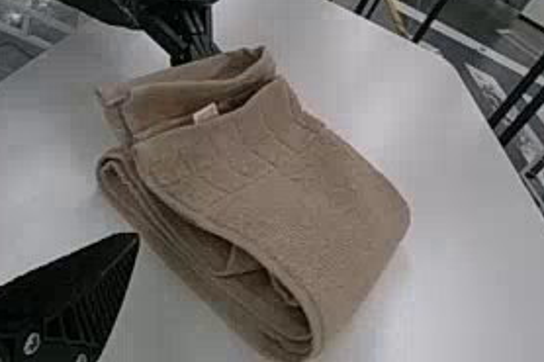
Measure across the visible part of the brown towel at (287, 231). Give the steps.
Real size ≈ 19.3 cm
Edge pixels: (160, 107), (359, 302)
Size in the image = √((359 - 160)² + (302 - 107)²) = 279 px
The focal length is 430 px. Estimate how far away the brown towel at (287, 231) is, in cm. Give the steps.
Depth = focal length × real size / size in the image = 430 × 19.3 / 279 = 29.7 cm
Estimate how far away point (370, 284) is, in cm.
29.2
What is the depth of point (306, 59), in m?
0.60
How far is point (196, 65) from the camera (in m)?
0.34
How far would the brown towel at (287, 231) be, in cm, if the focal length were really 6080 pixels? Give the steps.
Depth = focal length × real size / size in the image = 6080 × 19.3 / 279 = 420.6 cm
